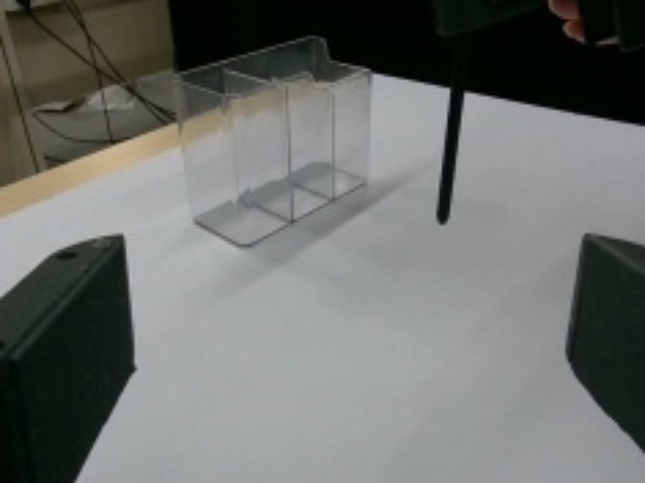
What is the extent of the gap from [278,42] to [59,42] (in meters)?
0.639

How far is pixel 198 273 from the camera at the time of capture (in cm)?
35.7

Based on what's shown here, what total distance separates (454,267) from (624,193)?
0.546 ft

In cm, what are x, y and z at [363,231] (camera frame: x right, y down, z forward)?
(2.7, -0.7, 39.5)

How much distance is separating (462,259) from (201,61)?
1.139 m

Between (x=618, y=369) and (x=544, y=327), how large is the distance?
0.763ft

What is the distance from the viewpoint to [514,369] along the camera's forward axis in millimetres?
287

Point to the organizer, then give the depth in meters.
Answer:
[273, 138], 0.357 meters

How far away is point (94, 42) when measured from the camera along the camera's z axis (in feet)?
5.007

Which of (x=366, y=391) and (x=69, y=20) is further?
(x=69, y=20)

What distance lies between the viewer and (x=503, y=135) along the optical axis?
20.67 inches

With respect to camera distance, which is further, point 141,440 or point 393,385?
point 393,385

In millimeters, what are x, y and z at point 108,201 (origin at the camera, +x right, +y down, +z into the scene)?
(-160, -30, 439)

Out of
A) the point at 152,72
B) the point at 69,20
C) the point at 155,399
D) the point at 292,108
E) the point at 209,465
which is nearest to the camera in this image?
the point at 209,465

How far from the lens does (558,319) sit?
1.042 feet

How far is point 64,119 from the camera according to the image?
1.943m

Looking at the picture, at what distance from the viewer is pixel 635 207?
0.416 m

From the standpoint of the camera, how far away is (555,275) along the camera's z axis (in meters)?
0.351

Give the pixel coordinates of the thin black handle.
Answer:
(454,133)
